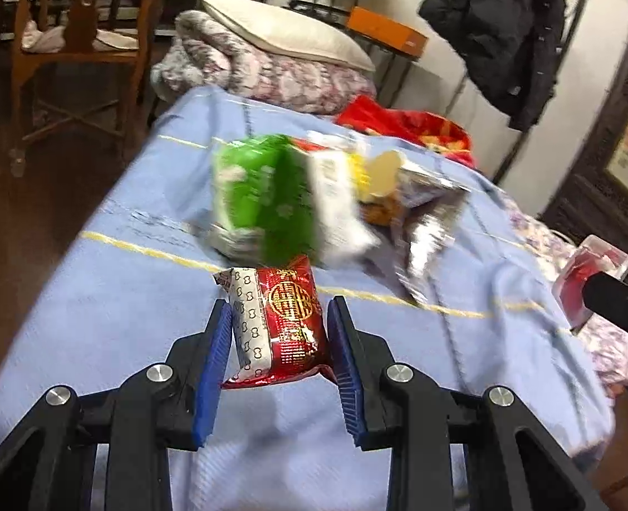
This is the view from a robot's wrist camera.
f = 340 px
Input: Along the optical axis, what's the offset from the surface at column 366, row 384 to the surface at column 524, row 388? [mm] Roughly is fine.
Output: 141
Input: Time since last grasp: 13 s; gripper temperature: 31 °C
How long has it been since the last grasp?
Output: 13 s
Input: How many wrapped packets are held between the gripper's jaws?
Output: Just one
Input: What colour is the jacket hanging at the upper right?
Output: Black
Input: Looking at this photo, what's the depth of the red snack packet at column 280, row 327? [mm] Roughly is fine.
Output: 117
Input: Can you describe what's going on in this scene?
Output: A gripper is holding a small wrapped packet above a surface covered with a cloth, with a pile of other packages lying behind it. Folded bedding and a pillow are stacked at the far end. A wooden chair stands to the left and a dark jacket hangs at the upper right.
Input: What's the 3D distance the crinkled foil bag at column 420, row 249 to the blue blanket at column 113, row 322? [mm] Roughly is fine.
Output: 205
